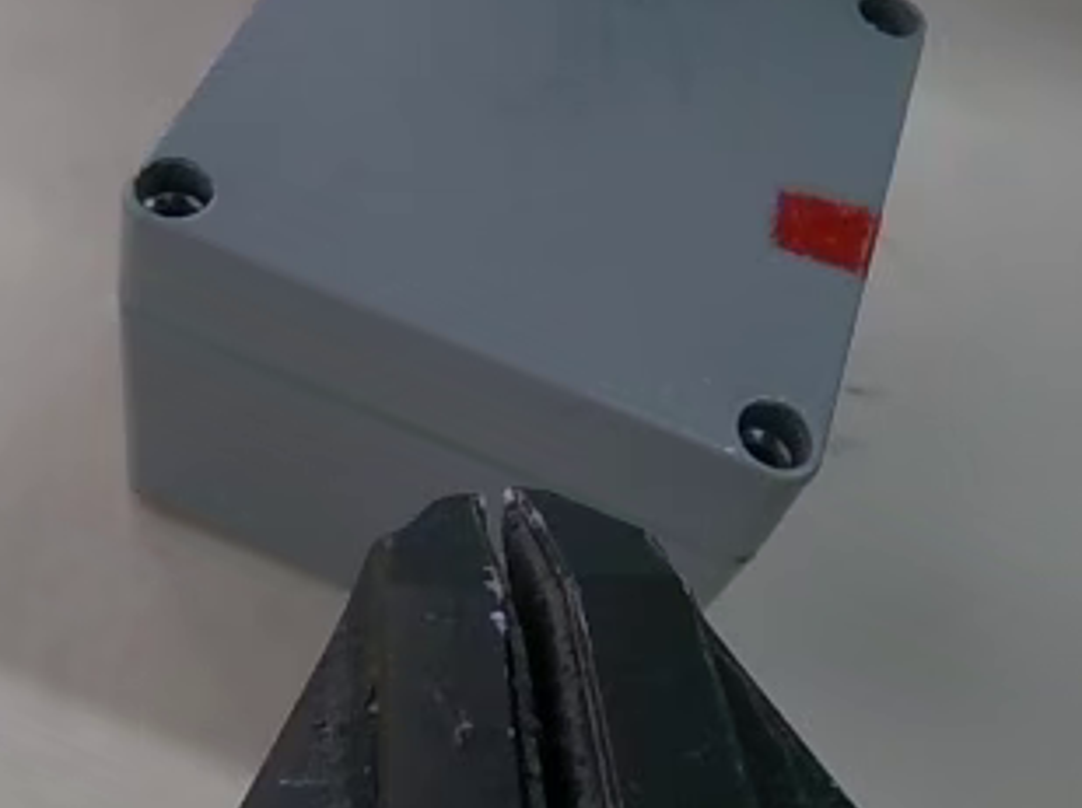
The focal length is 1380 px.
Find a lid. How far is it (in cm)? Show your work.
Position in the image: (541, 113)
Endpoints: (227, 47), (859, 296)
Size in pixels = √((859 - 227)² + (296 - 47)²) = 679 px
Real size ≈ 7.1 cm
Depth = focal length · real size / size in pixels = 1380 · 7.1 / 679 = 14.4 cm
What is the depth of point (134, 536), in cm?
17.7
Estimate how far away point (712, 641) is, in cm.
7.5
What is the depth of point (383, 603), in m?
0.077
